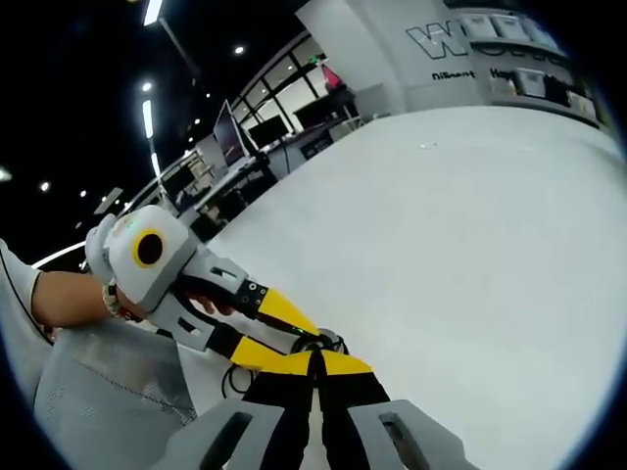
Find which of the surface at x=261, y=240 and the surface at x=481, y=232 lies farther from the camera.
surface at x=261, y=240
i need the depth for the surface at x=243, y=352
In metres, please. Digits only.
0.119
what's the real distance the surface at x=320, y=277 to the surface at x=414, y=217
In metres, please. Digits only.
0.127
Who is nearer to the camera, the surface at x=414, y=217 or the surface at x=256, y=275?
surface at x=414, y=217
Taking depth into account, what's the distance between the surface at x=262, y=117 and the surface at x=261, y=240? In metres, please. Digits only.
4.659
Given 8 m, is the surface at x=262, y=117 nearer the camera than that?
yes
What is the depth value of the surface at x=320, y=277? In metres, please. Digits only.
0.218
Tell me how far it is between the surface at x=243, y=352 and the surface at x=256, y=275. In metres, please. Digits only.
0.172
